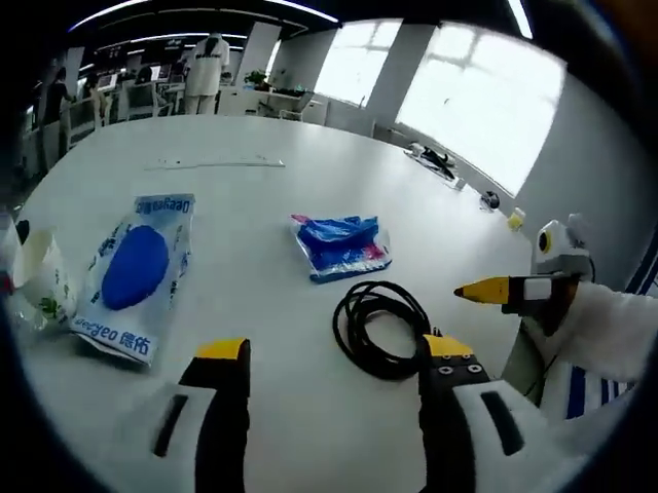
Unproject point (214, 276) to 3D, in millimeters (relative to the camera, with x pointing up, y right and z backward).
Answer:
(-33, -124, -197)

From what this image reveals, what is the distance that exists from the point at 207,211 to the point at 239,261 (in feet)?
0.354

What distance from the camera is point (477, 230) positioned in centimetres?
62.2

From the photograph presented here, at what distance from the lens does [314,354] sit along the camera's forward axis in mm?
175

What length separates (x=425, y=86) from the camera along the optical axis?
199.6cm

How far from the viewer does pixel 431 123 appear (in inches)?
82.80

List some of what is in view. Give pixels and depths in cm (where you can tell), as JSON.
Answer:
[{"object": "white round table", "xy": [236, 205], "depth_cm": 29.8}, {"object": "coiled black cable", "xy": [378, 331]}, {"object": "blue disc", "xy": [139, 272]}, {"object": "thin strip", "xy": [236, 164], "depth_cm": 39.8}]

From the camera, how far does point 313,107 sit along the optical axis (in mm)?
2984

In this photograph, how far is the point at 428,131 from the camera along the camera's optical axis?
2167 millimetres

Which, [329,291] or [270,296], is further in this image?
[329,291]

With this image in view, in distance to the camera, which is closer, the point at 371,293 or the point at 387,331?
the point at 387,331

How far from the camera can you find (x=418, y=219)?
484 mm

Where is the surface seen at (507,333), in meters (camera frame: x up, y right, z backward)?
(-0.160, 0.311, -0.273)

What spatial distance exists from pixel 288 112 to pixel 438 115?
6.555 ft

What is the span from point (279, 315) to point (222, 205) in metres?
0.192

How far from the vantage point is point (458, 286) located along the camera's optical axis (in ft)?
1.082

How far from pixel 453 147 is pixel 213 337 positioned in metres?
2.593

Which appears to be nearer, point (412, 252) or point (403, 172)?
point (412, 252)
